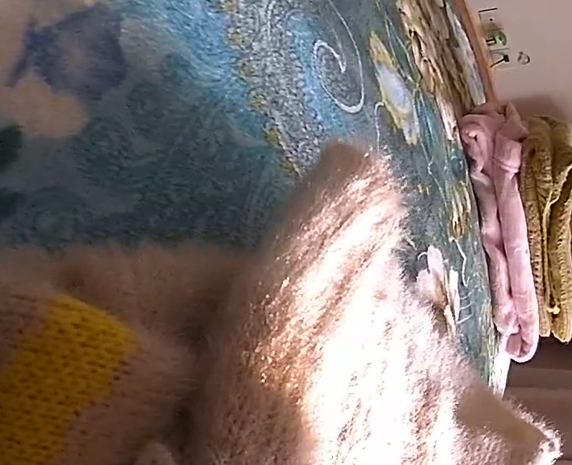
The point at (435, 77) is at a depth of 0.49 m.
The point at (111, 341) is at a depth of 0.08 m.
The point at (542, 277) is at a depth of 0.57 m.
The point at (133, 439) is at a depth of 0.08 m.
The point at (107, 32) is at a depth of 0.14 m.
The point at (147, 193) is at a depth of 0.14 m.
